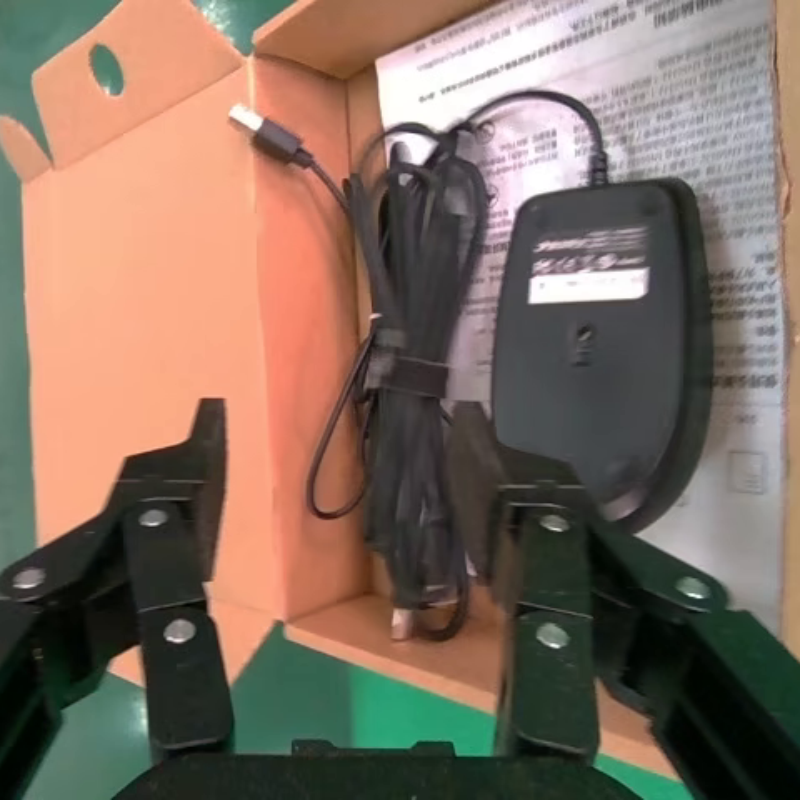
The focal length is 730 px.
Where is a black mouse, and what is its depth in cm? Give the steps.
Pixel: (599, 342)
Edges: (494, 348), (710, 357)
Size in pixels = √((710 - 494)² + (357 - 348)²) = 216 px
Actual size ≈ 5.6 cm
Depth = focal length · actual size / size in pixels = 730 · 5.6 / 216 = 18.9 cm
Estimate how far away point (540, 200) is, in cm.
20.4
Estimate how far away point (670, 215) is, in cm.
17.6
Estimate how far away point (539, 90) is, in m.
0.22
